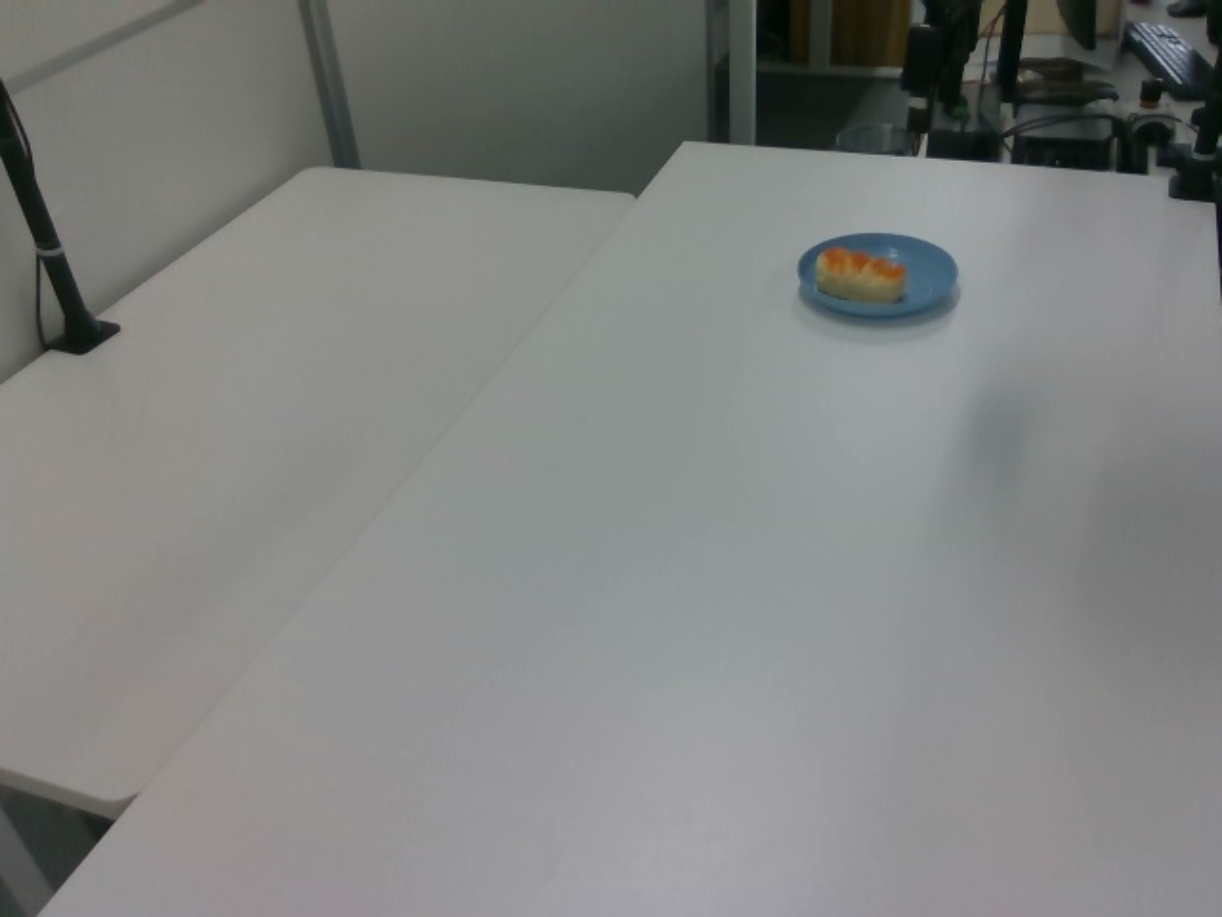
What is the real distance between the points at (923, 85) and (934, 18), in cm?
6.2
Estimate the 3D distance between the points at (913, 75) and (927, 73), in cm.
3.1
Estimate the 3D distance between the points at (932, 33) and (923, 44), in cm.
1.3
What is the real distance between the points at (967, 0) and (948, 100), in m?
0.14
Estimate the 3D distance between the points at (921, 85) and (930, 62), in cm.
2.3
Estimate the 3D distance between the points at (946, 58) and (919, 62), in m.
0.04
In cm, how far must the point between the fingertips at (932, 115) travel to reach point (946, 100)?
4.4
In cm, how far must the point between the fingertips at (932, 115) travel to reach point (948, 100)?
4.4
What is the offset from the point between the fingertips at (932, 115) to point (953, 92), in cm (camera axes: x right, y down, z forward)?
2.7, -2.9, 2.2
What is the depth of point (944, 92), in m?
1.18
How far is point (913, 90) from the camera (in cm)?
107.7
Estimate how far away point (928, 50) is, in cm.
105.4
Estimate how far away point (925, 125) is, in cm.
111.3
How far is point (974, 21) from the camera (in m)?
1.14
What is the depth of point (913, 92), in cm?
108.0
